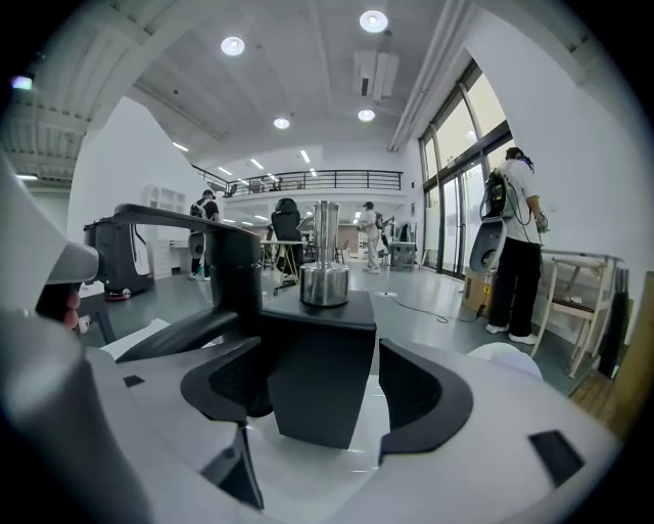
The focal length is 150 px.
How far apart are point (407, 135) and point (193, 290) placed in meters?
6.930

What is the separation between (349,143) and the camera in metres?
5.126

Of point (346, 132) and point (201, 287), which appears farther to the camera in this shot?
point (346, 132)

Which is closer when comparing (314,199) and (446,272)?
(446,272)

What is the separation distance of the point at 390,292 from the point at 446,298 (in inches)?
30.26

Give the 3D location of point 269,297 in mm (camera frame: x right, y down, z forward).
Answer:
(-671, 407, 1785)

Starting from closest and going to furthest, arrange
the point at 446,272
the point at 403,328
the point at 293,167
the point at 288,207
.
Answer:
the point at 403,328, the point at 288,207, the point at 446,272, the point at 293,167

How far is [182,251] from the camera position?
2.823 m

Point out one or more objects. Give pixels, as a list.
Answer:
- black faucet [220, 266]
- black square pump bottle [311, 368]

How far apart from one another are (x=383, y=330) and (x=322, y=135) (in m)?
6.612

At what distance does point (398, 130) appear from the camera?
381.2 cm

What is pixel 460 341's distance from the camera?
851mm

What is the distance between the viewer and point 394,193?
501.7 cm

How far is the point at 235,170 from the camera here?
19.819 ft

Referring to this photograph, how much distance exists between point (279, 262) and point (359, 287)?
4.091ft

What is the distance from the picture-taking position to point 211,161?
18.445ft

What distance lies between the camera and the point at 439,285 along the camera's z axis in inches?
94.32

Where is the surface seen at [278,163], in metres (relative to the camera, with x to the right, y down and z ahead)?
(-1.988, -4.300, 5.806)
